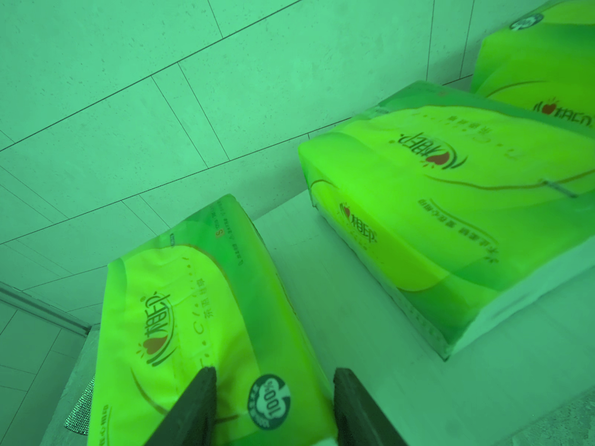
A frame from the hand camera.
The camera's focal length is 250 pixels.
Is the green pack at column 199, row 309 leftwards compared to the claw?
yes
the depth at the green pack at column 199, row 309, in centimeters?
Maybe 11.8 cm.
